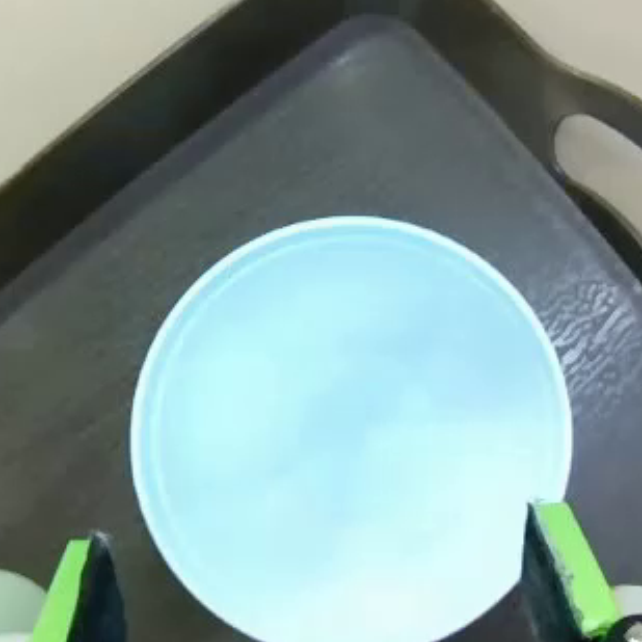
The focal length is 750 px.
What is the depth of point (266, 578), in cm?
18.8
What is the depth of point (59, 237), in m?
0.26
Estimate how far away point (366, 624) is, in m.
0.18
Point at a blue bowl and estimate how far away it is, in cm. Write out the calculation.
Position in the image: (352, 408)
Edges: (244, 630), (452, 242)
Apparent size = √((452 - 244)² + (630 - 242)²) = 440 px
Real size ≈ 11.3 cm
Depth = focal length × real size / apparent size = 750 × 11.3 / 440 = 19.3 cm
